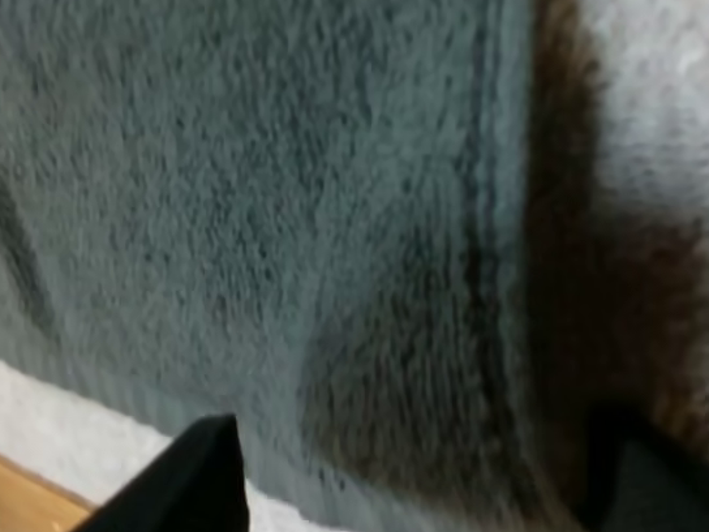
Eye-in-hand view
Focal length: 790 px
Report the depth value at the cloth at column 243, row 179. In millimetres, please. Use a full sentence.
From where the picture was taken, the cloth at column 243, row 179 is about 137 mm away.
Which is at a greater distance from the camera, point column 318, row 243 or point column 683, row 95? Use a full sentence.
Between point column 318, row 243 and point column 683, row 95, the greater distance from the camera belongs to point column 318, row 243.
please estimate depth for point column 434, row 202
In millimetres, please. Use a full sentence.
Point column 434, row 202 appears at a camera distance of 108 mm.
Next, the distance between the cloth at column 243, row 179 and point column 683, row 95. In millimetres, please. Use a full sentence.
The distance of the cloth at column 243, row 179 from point column 683, row 95 is about 74 mm.
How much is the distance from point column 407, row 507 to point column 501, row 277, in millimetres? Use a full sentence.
The vector from point column 407, row 507 to point column 501, row 277 has a length of 48 mm.
